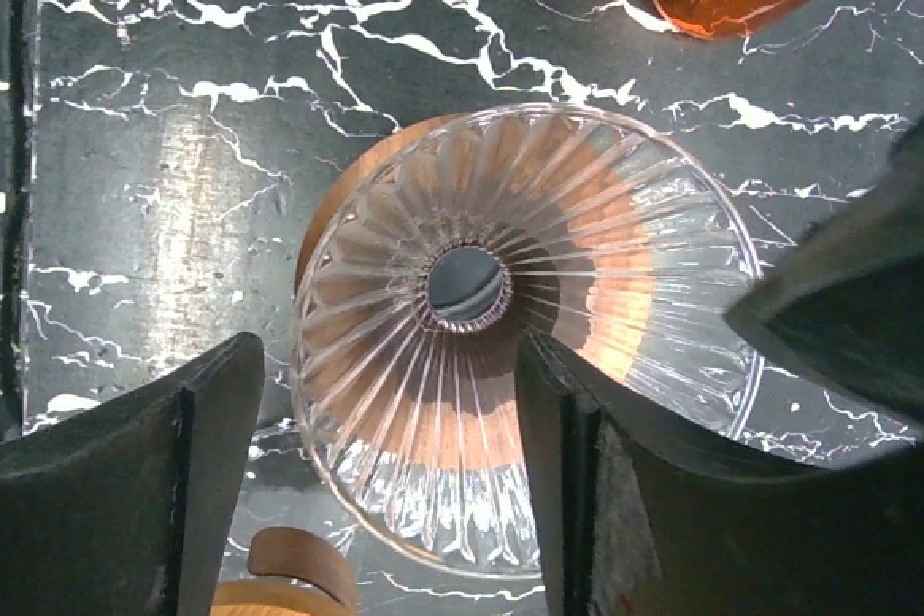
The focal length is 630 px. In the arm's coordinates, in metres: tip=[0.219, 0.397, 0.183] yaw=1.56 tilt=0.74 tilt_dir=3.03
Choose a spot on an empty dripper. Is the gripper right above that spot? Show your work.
Empty dripper: pixel (429, 402)
Where the gripper would land: (383, 326)
Error right in the image ~ 0.013 m
Error up in the image ~ -0.022 m
Image right, in the arm's axes = (cos(yaw), sin(yaw)) = (cos(1.56), sin(1.56)) = (0.011, 1.000)
Image up, in the arm's axes = (-sin(yaw), cos(yaw)) = (-1.000, 0.011)
Move = error right * image right + error up * image up = 0.013 * (0.011, 1.000) + (-0.022) * (-1.000, 0.011) = (0.022, 0.013) m
New position = tip + move = (0.219, 0.397) + (0.022, 0.013) = (0.241, 0.410) m
Length of the move = sqrt(0.022**2 + 0.013**2) = 0.026 m
Lined up (within 0.02 m)? 0.026 >= 0.02, so no
